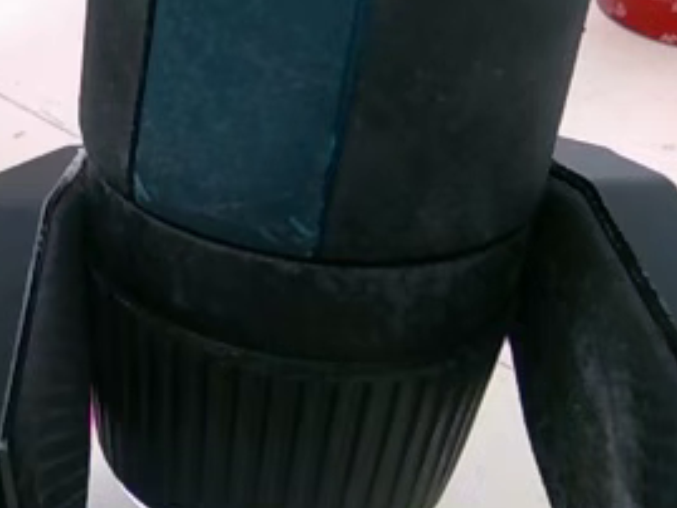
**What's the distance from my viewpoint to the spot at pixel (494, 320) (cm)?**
8.3 centimeters

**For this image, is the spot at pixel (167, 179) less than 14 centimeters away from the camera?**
yes

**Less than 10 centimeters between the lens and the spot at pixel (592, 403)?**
yes

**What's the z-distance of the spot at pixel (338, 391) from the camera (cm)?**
7.8 centimeters

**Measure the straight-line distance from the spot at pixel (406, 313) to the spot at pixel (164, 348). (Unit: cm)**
1.9 centimeters

